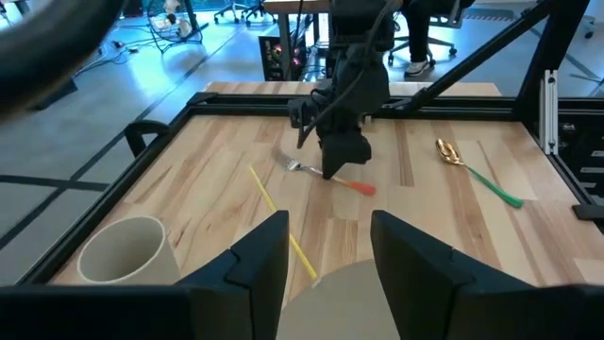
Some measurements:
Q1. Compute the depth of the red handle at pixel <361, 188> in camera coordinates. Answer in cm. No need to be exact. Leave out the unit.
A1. 49

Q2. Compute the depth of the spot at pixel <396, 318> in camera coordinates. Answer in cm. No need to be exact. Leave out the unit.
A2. 8

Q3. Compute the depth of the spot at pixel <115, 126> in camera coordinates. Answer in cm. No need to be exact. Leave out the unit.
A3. 256

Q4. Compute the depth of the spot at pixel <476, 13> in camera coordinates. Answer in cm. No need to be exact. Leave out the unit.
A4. 366

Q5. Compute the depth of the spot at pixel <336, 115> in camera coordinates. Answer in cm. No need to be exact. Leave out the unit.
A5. 42

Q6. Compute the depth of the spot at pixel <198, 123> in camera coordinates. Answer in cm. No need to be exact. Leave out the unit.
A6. 69

